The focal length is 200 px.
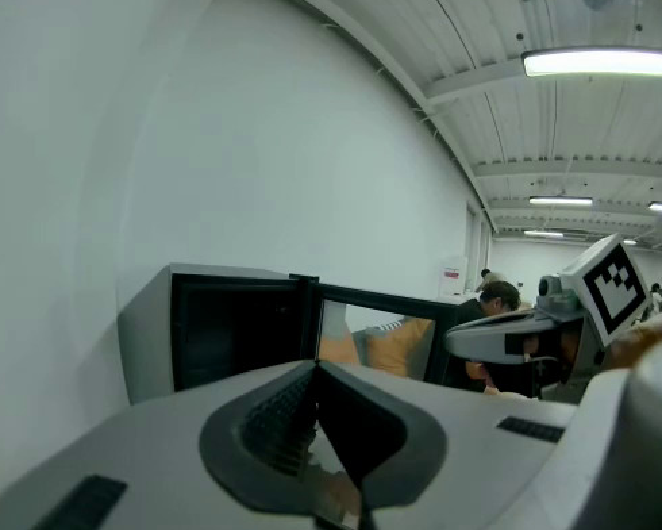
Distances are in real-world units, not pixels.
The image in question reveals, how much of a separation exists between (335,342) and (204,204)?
0.675 meters

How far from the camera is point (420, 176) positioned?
1836 millimetres

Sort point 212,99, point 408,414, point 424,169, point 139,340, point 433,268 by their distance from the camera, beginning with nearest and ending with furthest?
point 408,414 < point 139,340 < point 212,99 < point 424,169 < point 433,268

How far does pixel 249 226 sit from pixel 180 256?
0.300 metres

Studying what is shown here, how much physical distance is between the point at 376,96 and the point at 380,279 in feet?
4.631

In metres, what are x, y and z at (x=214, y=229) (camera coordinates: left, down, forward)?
(0.448, -0.139, 0.705)

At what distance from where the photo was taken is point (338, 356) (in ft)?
1.834

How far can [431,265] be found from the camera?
7.120 feet

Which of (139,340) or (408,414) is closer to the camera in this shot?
(408,414)

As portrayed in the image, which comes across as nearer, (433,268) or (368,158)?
(368,158)

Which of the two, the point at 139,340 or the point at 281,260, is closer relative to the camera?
the point at 139,340

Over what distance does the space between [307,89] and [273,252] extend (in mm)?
914

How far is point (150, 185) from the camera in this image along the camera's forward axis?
0.523 metres

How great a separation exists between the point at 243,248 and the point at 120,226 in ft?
1.517

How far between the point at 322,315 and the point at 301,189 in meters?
0.656

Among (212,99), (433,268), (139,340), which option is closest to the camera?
(139,340)

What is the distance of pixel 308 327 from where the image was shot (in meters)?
0.575

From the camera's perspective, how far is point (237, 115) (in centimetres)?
69.2

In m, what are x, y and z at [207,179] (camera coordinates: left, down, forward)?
(0.466, -0.330, 0.660)

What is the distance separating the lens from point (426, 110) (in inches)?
64.92

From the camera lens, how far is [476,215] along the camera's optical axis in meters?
3.824

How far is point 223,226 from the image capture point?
730 millimetres

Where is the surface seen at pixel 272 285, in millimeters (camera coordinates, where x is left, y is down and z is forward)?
(156, 56, 526)
